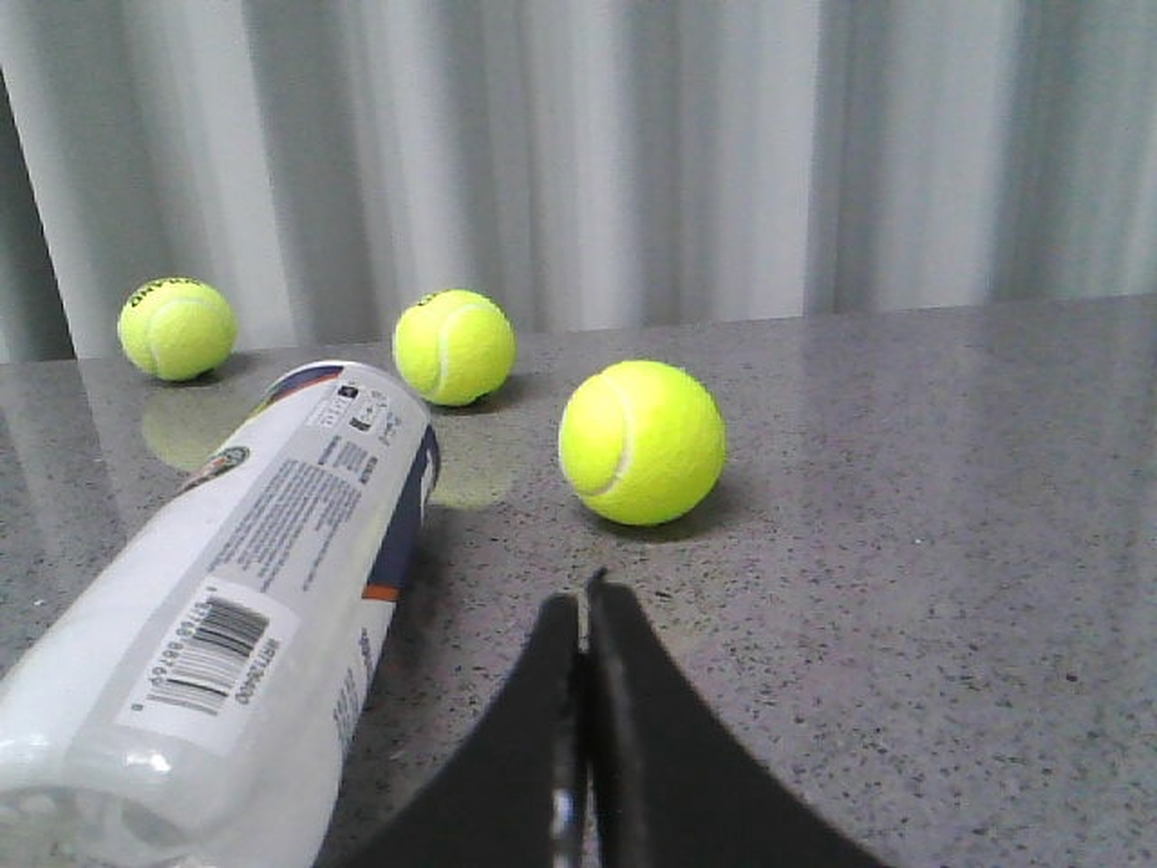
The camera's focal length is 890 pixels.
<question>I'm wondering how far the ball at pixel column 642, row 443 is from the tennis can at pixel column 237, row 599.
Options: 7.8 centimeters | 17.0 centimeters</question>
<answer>17.0 centimeters</answer>
